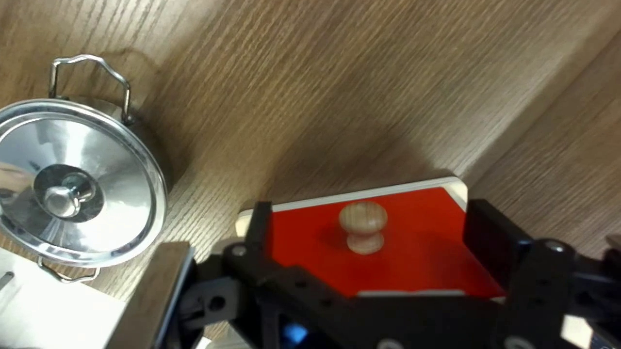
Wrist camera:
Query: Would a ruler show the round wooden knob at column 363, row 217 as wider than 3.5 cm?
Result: no
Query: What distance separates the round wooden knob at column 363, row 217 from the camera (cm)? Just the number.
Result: 17.9
